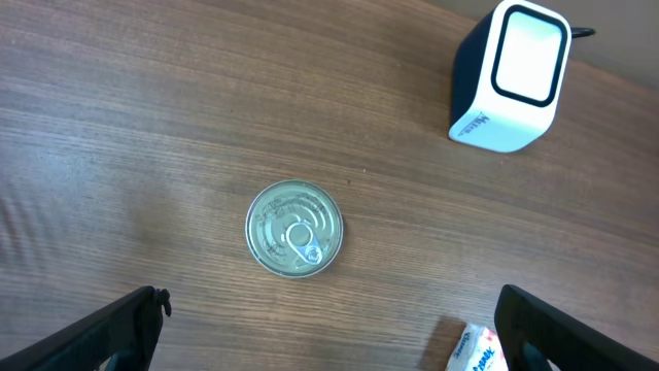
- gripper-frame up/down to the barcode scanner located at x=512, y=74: 0.03 m up
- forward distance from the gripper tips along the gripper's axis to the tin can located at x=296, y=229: 0.15 m
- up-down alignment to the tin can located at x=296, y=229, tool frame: 0.07 m down
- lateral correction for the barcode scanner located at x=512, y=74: right
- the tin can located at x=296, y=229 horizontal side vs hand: left
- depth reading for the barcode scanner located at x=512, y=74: 0.31 m
